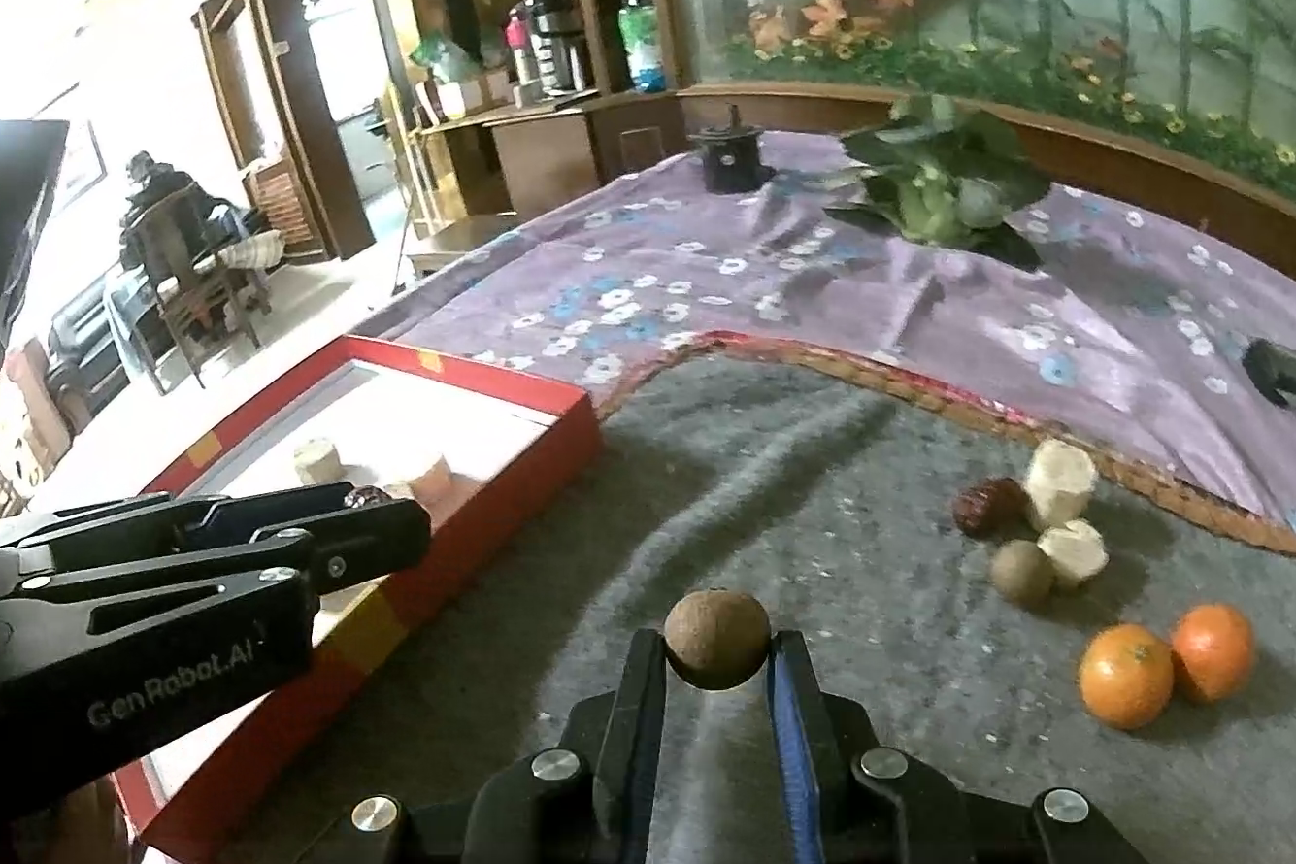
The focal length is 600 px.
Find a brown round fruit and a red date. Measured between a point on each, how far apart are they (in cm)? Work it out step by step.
Brown round fruit: at (713, 638), depth ≈ 11.3 cm
Red date: at (986, 507), depth ≈ 20.8 cm
Gap across the image ≈ 10.7 cm
Depth gap = 20.8 − 11.3 = 9.5 cm
Distance = √(gap across the image² + depth gap²) = √(10.7² + 9.5²) = 14.3 cm
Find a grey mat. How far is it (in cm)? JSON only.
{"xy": [797, 469], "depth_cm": 24.6}
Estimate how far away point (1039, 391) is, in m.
0.27
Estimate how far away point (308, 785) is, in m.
0.16
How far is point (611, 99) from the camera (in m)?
1.33
